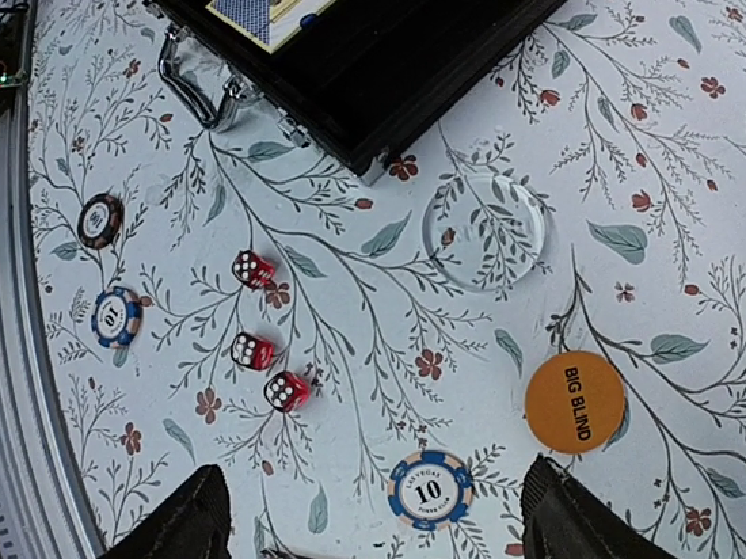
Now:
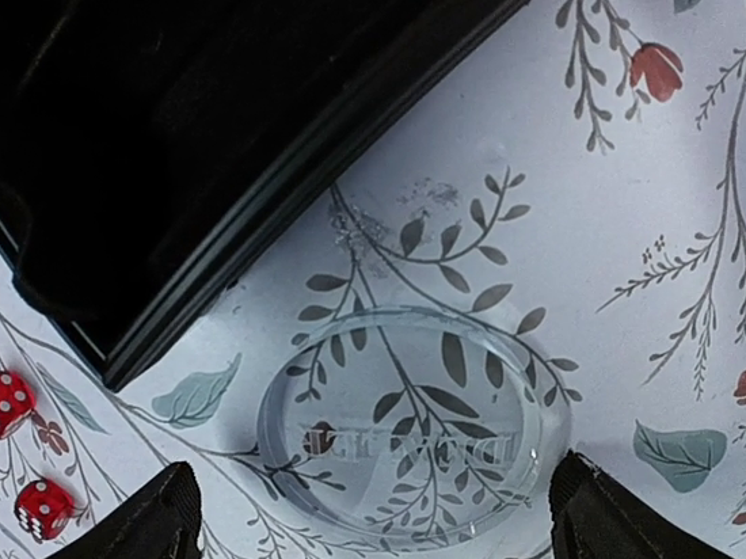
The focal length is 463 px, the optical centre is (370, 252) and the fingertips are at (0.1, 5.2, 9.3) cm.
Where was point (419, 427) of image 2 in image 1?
[489, 223]
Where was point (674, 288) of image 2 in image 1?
[579, 163]
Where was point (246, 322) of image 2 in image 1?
[414, 195]
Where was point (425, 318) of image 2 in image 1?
[484, 177]
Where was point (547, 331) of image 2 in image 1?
[532, 182]
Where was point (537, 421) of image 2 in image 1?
[538, 217]
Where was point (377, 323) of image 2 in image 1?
[467, 181]
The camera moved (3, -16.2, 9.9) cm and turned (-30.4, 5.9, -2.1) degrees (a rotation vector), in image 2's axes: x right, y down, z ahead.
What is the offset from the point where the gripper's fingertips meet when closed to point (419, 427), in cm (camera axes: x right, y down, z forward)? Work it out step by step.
In image 1: (489, 223)
Lens distortion: small
Without the rotation = (489, 223) rotated by (30.4, -5.9, 2.1) degrees = (463, -51)
Parallax in y = -51 - 427 = -478 px
Pixels from centre = -51 - 252 = -303 px
Depth = (focal length * move down - pixels from centre * move ahead) / parallax = (463 * (-16.2) - (-303) * 9.9) / (-478) = (-7500.6 - (-2999.7)) / (-478) = -4500.9 / (-478) = 9.4 cm
Right of the camera ≈ 1.1 cm
Down from the camera ≈ 3.8 cm
From the fingertips = (right, down, depth) - fingertips = (1.1, 3.8, 9.4) - (0.1, 5.2, 9.3) = (1.0, -1.4, 0.1) cm
Is that point where the fingertips would close? maybe
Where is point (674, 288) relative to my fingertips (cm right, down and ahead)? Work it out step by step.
In image 1: (579, 163)
Lens distortion: noticeable, but triangulation still works here
Without the rotation = (579, 163) rotated by (30.4, -5.9, 2.1) degrees = (583, -131)
Parallax in y = -131 - 288 = -419 px
Pixels from centre = -131 - 252 = -383 px
Depth = (focal length * move down - pixels from centre * move ahead) / parallax = (463 * (-16.2) - (-383) * 9.9) / (-419) = (-7500.6 - (-3791.7)) / (-419) = -3708.9 / (-419) = 8.9 cm
Right of the camera ≈ 6.9 cm
Down from the camera ≈ 0.8 cm
From the fingertips = (right, down, depth) - fingertips = (6.9, 0.8, 8.9) - (0.1, 5.2, 9.3) = (6.8, -4.4, -0.4) cm
Is that point where the fingertips would close? no
